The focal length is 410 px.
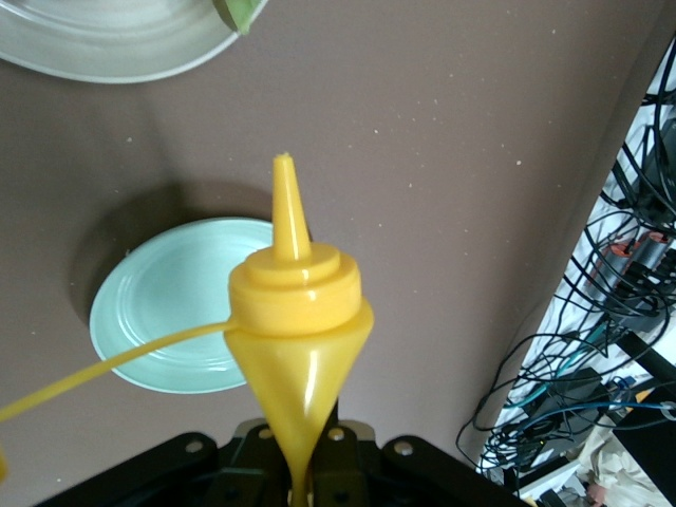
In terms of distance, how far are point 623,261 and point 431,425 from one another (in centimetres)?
42.0

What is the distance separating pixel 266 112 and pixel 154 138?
76mm

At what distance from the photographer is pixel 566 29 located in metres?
0.341

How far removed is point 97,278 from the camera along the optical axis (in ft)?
1.010

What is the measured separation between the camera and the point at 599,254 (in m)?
0.579

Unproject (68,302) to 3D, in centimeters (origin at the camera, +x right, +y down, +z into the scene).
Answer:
(-20.9, 3.6, 31.1)

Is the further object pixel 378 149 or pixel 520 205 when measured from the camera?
pixel 520 205

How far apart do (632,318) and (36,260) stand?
904 millimetres

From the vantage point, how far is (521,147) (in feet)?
1.324

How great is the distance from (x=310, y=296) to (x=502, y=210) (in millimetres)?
396

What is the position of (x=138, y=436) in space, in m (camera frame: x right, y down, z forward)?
(-0.220, 0.198, 0.441)

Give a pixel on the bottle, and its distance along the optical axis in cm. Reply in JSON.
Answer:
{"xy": [300, 317], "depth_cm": 10.7}

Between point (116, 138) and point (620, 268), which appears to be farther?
point (620, 268)

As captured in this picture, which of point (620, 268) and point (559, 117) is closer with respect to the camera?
point (559, 117)

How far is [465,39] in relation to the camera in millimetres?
311

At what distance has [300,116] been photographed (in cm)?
29.6

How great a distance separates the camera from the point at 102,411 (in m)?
0.397

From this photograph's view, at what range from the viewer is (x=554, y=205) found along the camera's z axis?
1.585 feet
